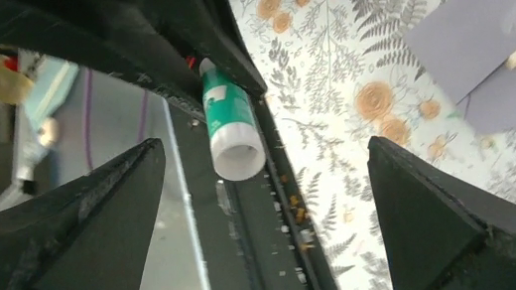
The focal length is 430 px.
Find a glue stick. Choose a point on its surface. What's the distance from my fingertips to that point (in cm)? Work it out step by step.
Where the fingertips would meet: pixel (265, 145), depth ≈ 14.9 cm
Glue stick: pixel (238, 157), depth ≈ 16.2 cm
Forward = object depth - fingertip depth = 16.2 - 14.9 = 1.3 cm
Right of the fingertips ≈ -1.0 cm
Down from the fingertips ≈ 0.6 cm
Distance = √(forward² + right² + down²) = √(1.3² + (-1.0)² + 0.6²) = 1.7 cm
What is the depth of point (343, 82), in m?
0.461
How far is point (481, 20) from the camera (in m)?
0.388
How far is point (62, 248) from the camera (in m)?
0.076
